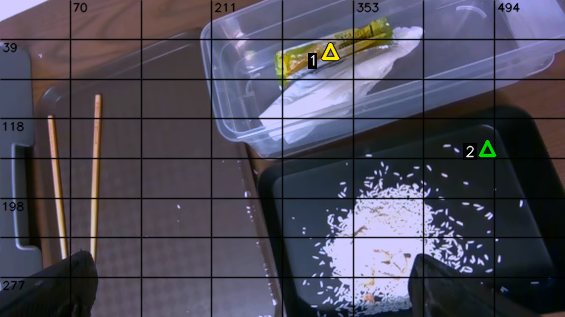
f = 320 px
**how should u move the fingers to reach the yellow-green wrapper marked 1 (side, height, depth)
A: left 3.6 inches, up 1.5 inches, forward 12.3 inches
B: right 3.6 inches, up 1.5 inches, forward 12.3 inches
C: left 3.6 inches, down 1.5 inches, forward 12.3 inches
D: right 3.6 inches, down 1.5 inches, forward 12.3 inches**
B: right 3.6 inches, up 1.5 inches, forward 12.3 inches

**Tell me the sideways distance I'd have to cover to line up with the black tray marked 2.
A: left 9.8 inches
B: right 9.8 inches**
B: right 9.8 inches

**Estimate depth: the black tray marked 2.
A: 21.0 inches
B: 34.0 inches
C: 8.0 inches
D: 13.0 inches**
D: 13.0 inches

